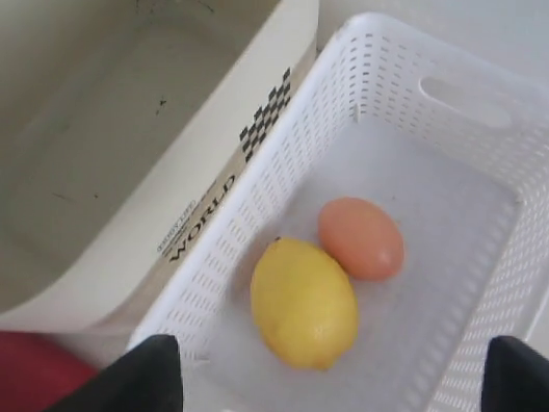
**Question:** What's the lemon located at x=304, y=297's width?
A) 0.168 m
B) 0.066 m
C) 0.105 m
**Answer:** B)

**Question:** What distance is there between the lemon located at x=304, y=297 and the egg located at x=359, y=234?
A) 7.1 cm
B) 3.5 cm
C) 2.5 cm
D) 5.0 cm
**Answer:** D)

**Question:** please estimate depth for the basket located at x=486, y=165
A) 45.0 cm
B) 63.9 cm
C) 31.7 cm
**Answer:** C)

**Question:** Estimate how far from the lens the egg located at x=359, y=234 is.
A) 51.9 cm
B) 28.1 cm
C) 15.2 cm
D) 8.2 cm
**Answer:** B)

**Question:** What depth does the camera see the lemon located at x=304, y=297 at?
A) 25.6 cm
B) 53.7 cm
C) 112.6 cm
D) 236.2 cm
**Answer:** A)

